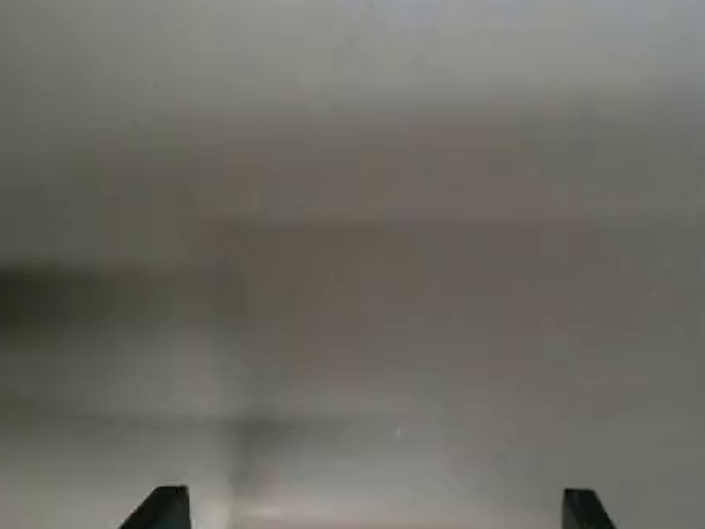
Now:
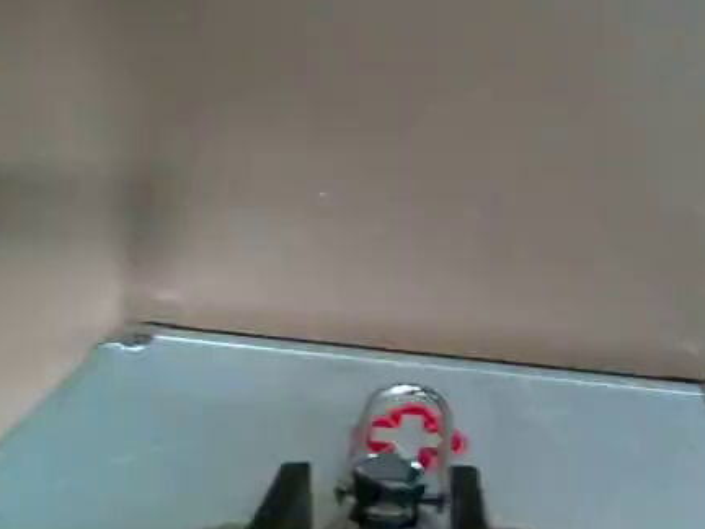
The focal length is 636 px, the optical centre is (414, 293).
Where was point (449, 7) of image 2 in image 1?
[495, 293]
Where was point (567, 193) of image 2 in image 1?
[607, 427]
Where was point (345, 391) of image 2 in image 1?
out of view
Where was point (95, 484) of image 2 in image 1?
out of view
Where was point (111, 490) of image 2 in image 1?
out of view
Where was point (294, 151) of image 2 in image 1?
[373, 401]
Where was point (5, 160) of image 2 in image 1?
[137, 411]
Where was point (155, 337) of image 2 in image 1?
out of view
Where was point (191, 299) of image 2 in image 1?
[288, 516]
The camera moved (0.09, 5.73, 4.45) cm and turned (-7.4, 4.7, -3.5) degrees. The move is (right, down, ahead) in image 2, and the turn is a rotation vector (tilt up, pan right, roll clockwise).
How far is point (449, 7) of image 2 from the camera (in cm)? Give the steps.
In image 1: (495, 293)
Lens distortion: small
Corrected for the turn = (495, 293) rotated by (7.4, -4.7, 3.5) degrees = (445, 214)
Shift in y = 214 - 7 = 207 px
Pixels from centre = 214 - 293 = -79 px
Depth = (focal length × move down - pixels from centre × move ahead) / shift = (636 × 5.73 - (-79) × 4.45) / 207 = (3644.28 - (-351.55)) / 207 = 3995.83 / 207 = 19.3 cm
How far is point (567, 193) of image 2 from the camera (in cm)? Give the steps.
In image 1: (607, 427)
Lens distortion: small
Corrected for the turn = (607, 427) rotated by (7.4, -4.7, 3.5) degrees = (542, 351)
Shift in y = 351 - 193 = 158 px
Pixels from centre = 351 - 293 = 58 px
Depth = (focal length × move down - pixels from centre × move ahead) / shift = (636 × 5.73 - 58 × 4.45) / 158 = (3644.28 - 258.1) / 158 = 3386.18 / 158 = 21.4 cm
